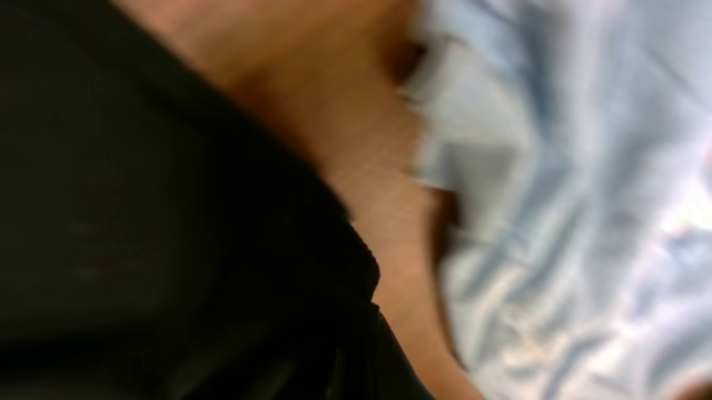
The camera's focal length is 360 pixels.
(1) Could you estimate how far the point at (583, 118) is from the camera?
(A) 12.7 in (B) 5.4 in (C) 3.5 in (D) 8.2 in
Solution: B
(2) depth from camera for the point at (267, 87)
(A) 5.1 in (B) 1.3 in (C) 3.3 in (D) 2.1 in
Solution: A
(3) Depth-wise, the point at (682, 227) or the point at (319, 90): which comes first?
(A) the point at (319, 90) (B) the point at (682, 227)
Solution: A
(4) If you measured straight from the point at (682, 227) to the point at (369, 260) with a ruler, what would you get?
(A) 3.2 in (B) 6.0 in
Solution: B
(5) How far is the point at (460, 38) from where the picture was taken?
(A) 1.6 in (B) 9.1 in (C) 5.1 in (D) 2.9 in
Solution: C
